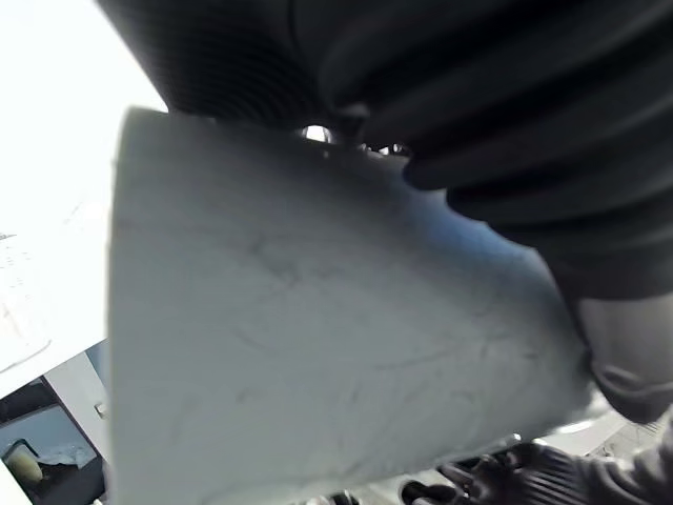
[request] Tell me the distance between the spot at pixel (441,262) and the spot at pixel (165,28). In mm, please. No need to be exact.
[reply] 71 mm.
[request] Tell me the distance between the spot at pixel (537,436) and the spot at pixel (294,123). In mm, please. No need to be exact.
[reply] 107 mm.
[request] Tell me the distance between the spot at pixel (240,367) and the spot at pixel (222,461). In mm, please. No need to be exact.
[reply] 17 mm.
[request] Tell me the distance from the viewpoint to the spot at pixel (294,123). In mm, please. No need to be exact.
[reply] 71 mm.
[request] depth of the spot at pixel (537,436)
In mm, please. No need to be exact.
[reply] 91 mm.
